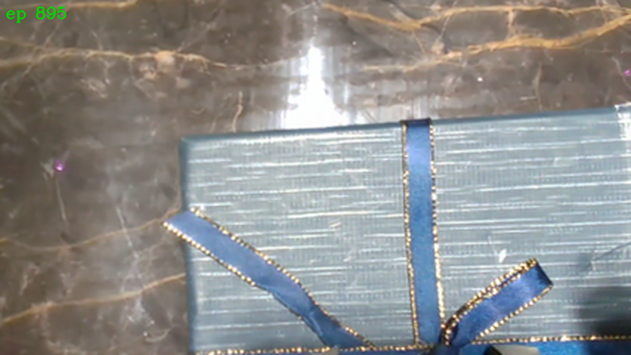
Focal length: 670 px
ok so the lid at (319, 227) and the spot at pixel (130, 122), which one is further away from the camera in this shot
The spot at pixel (130, 122) is further away.
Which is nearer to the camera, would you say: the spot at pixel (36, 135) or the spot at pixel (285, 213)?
The spot at pixel (285, 213) is in front.
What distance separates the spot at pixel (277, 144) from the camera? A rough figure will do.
The spot at pixel (277, 144) sits about 22 cm away.
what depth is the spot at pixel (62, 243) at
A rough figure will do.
It's roughly 24 cm from the lens.
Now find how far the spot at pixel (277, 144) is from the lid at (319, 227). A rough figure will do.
Around 3 cm, point to point.
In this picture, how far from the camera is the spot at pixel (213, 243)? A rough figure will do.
Somewhere near 21 cm.
